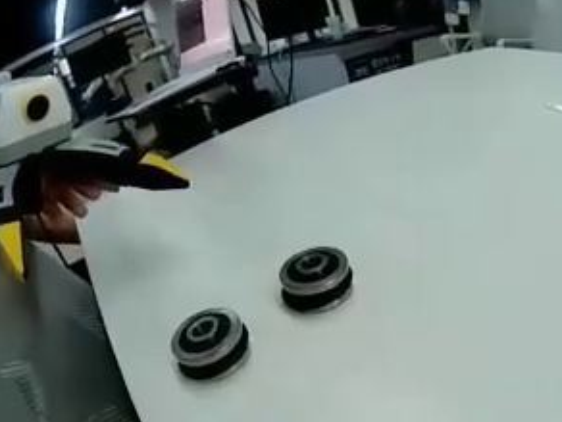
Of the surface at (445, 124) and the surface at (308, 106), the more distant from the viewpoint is the surface at (308, 106).
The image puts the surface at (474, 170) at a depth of 336 millimeters.
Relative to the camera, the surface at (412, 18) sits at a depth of 2387 millimeters.
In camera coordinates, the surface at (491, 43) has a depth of 2078 millimeters.
